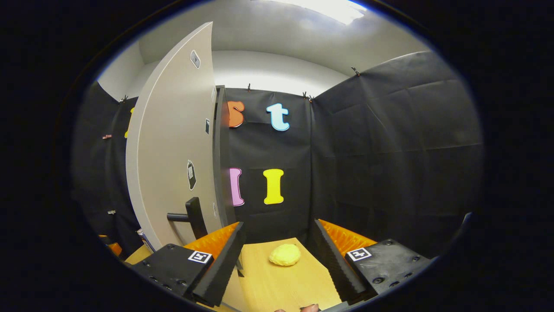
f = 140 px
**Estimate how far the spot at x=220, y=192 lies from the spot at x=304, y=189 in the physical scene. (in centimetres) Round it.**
approx. 82 centimetres

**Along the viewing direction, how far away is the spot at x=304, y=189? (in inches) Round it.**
approx. 42 inches

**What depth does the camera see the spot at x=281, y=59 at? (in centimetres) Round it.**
approx. 129 centimetres

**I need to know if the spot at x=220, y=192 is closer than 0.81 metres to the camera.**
yes

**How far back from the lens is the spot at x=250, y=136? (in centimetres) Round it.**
approx. 97 centimetres

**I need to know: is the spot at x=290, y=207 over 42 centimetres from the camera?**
yes

